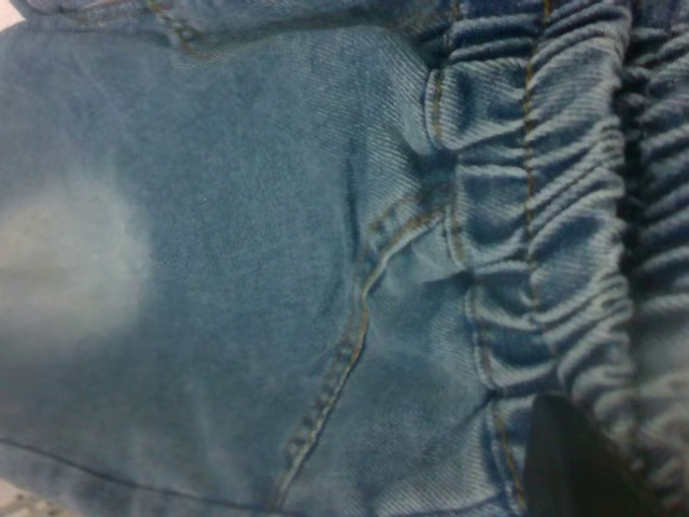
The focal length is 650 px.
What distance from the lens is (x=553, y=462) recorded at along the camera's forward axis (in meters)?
0.103

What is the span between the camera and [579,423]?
0.109m

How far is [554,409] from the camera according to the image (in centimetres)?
11.5

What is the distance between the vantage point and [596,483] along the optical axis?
0.093 meters

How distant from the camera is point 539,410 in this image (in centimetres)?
11.8
